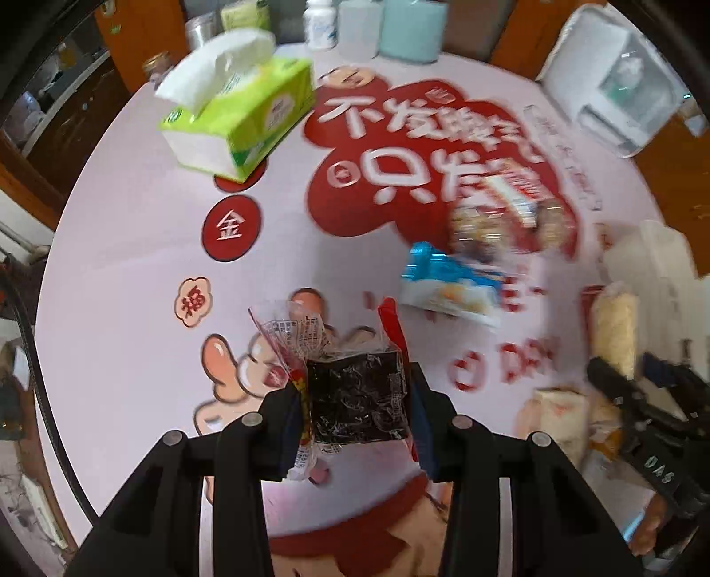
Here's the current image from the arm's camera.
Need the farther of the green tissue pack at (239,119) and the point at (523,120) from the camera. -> the point at (523,120)
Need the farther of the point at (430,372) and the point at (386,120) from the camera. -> the point at (386,120)
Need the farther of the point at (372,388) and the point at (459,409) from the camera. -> the point at (459,409)
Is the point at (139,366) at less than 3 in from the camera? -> no
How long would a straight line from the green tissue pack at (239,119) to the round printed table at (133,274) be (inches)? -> 6.4 in
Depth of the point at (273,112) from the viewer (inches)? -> 7.5 in
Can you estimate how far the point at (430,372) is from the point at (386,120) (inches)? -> 10.1 in
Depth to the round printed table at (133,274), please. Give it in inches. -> 7.3 in
